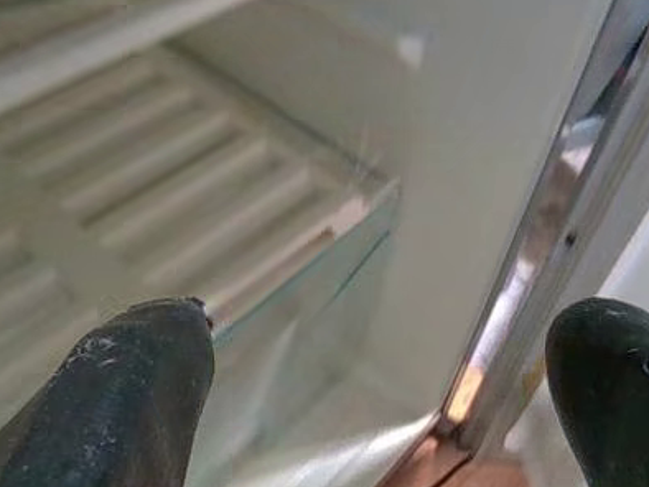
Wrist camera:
- distance camera the ribbed crisper lid at [107, 213]
Reply in plain English.
- Approximately 37.0 cm.
- From where the camera stands, is pixel [35, 459] or pixel [470, 94] closer? Reply in plain English.
- It looks like pixel [35, 459] is nearer.
- Say which is nearer to the lens: pixel [537, 33] or pixel [9, 426]. Reply in plain English.
- pixel [9, 426]
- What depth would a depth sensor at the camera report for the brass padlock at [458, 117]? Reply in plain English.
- I'd need a view that shows the brass padlock, and this one doesn't.
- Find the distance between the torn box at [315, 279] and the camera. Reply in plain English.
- I can't spot any torn box.
